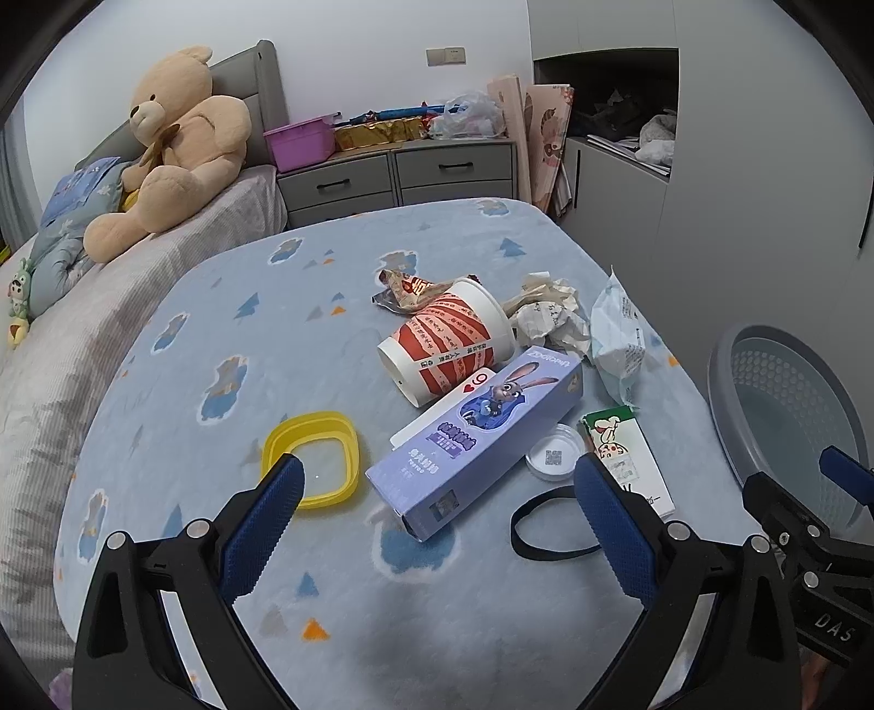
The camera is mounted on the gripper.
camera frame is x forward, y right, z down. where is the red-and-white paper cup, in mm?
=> [217, 5, -20]
